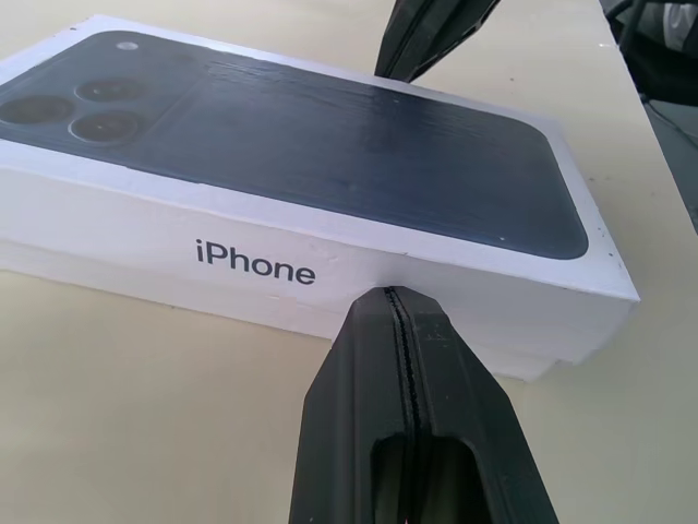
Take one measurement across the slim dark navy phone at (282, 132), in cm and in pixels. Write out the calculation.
Real size: about 16.0 cm
Opposite edges: (19, 75), (569, 196)
Apparent size = sqrt((569 - 19)^2 + (196 - 75)^2) = 563 px
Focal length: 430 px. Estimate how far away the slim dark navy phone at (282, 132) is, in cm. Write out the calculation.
Depth = focal length * real size / apparent size = 430 * 16.0 / 563 = 12.2 cm
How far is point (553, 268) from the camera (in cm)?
9.6
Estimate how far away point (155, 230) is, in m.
0.097
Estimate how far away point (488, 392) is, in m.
0.065
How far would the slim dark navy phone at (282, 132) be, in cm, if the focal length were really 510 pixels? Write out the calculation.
Depth = focal length * real size / apparent size = 510 * 16.0 / 563 = 14.5 cm
